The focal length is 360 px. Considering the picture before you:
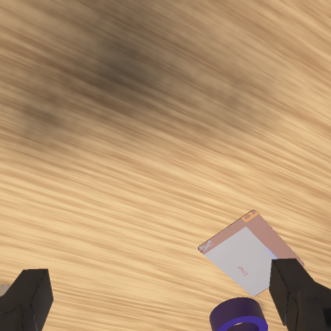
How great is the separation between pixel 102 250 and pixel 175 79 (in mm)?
137

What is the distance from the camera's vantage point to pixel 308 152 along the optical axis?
241mm

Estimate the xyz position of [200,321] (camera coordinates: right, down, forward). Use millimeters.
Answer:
(32, 141, 324)

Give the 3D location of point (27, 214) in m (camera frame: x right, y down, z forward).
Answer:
(-0.091, 0.033, 0.239)

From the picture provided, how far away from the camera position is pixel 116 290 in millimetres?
289

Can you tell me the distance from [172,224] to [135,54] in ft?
0.408

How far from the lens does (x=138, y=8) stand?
18.1cm

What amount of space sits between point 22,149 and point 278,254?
8.22 inches

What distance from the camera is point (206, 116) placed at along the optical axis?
21.7 centimetres

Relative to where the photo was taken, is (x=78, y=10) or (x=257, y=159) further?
(x=257, y=159)

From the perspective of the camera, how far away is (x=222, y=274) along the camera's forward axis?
295 mm

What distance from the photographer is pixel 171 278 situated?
0.289 m

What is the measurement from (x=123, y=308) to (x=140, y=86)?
19.3cm

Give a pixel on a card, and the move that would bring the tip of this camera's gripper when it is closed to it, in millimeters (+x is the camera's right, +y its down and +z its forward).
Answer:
(247,252), offset (67, 21, 134)

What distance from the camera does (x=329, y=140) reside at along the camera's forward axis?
0.238m

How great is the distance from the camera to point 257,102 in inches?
8.53
